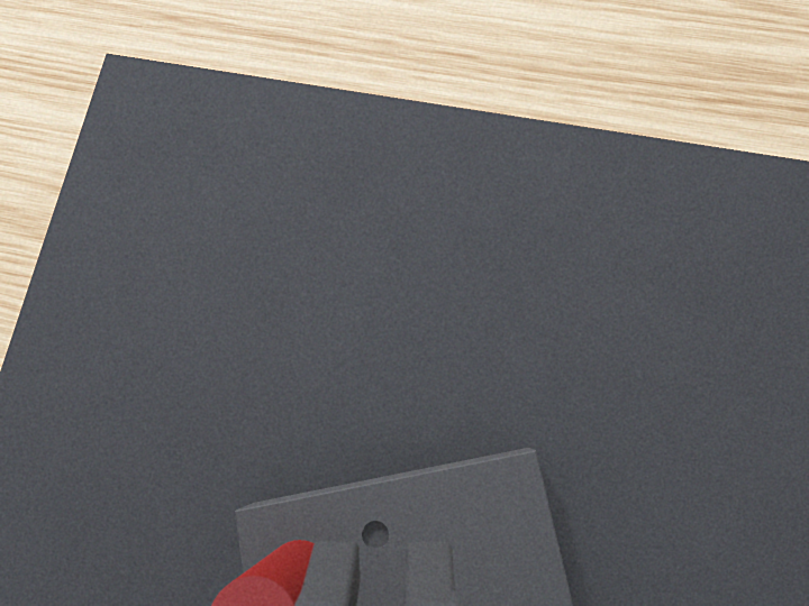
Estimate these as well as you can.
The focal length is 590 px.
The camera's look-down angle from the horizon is 78°.
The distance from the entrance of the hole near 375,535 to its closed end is 0.3 cm.
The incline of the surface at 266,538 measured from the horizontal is 0°.
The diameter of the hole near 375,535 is 1.0 cm.
